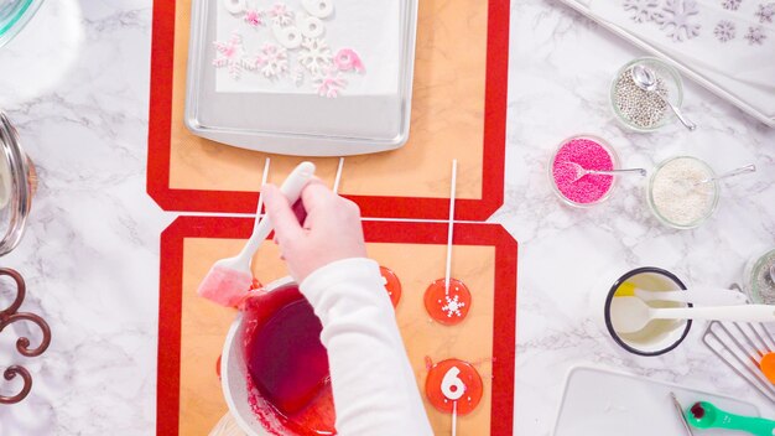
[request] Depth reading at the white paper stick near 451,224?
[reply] 978 millimetres
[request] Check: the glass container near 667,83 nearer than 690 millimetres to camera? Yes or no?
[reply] no
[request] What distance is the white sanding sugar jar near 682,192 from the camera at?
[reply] 987 millimetres
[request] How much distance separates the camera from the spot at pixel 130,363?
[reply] 963 millimetres
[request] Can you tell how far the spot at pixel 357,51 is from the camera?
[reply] 960 millimetres
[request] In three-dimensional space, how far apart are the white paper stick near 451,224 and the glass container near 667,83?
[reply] 249 millimetres
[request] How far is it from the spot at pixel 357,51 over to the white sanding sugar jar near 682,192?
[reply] 337 millimetres
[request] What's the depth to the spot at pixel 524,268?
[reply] 993 millimetres
